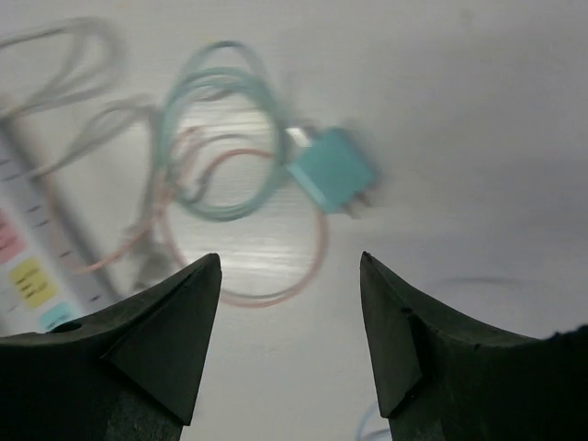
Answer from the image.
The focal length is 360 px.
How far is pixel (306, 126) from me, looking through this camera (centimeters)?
around 25.5 centimeters
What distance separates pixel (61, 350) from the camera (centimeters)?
around 5.4 centimeters
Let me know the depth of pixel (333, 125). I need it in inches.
around 9.9 inches
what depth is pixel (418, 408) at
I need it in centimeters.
around 7.5 centimeters
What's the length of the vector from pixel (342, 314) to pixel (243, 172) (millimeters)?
around 131 millimeters
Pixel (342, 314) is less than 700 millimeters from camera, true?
yes
